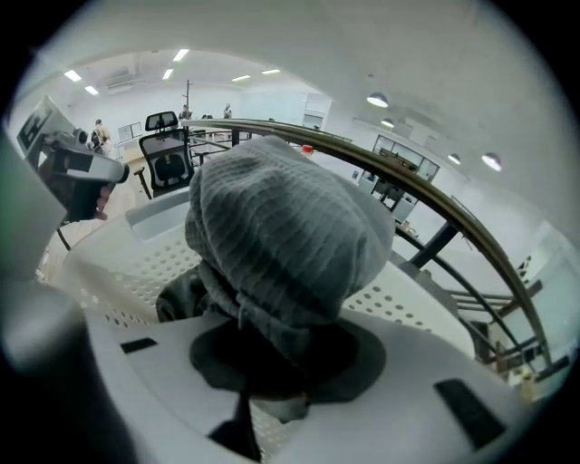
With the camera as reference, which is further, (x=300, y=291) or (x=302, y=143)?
(x=302, y=143)

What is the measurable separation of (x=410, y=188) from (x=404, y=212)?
7.199m

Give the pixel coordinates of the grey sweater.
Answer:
(282,231)

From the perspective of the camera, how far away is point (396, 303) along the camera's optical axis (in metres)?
0.111

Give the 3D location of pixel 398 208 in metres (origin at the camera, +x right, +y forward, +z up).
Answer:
(5.215, 5.616, 1.253)

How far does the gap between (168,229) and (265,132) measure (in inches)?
31.36

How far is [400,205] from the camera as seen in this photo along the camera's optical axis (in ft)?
18.132

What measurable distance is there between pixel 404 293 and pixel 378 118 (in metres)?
6.748

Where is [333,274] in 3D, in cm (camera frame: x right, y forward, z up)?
(2.0, 6.0, -1.8)

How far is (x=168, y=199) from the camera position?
0.386 ft

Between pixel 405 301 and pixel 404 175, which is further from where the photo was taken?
pixel 404 175

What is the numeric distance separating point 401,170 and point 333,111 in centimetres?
532.6

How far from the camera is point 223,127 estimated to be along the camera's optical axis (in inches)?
34.27

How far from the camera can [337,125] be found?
14.102ft

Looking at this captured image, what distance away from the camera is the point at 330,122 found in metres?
4.026

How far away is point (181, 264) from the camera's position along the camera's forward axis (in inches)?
6.46

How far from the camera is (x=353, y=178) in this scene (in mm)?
6463

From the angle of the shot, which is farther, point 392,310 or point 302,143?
point 302,143
